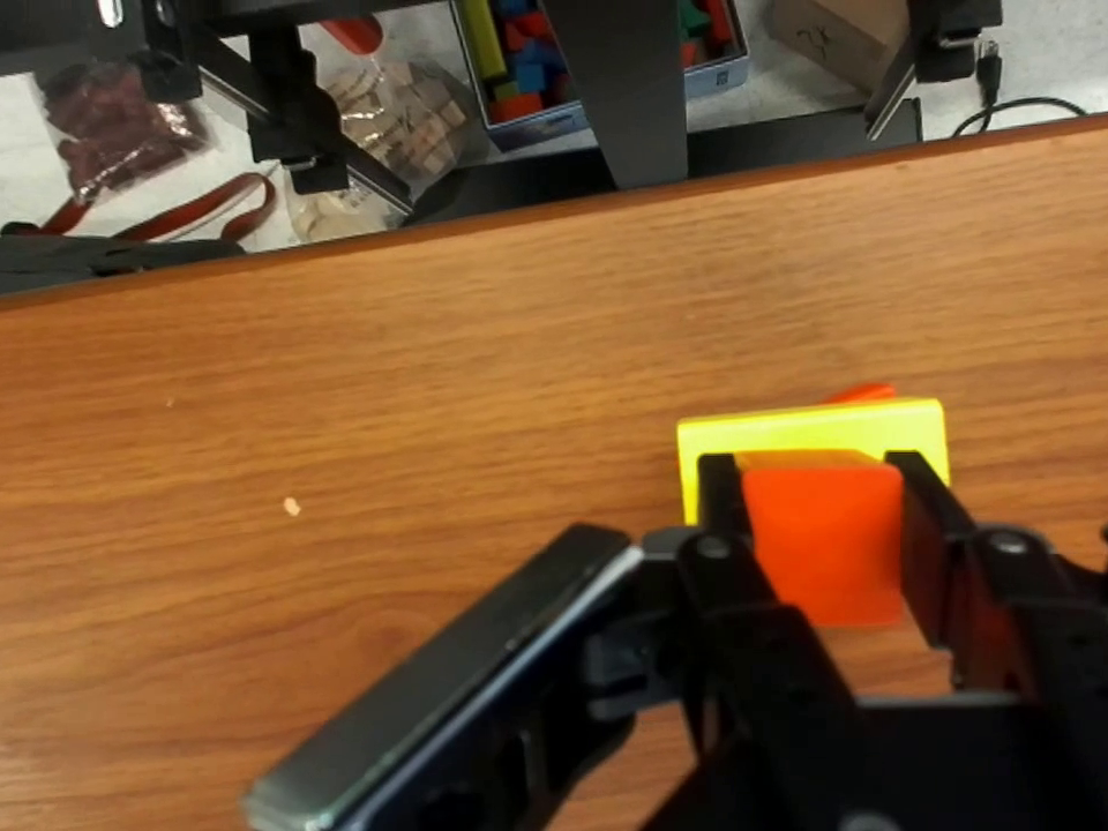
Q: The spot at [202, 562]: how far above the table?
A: 0.0 in
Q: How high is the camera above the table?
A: 10.1 in
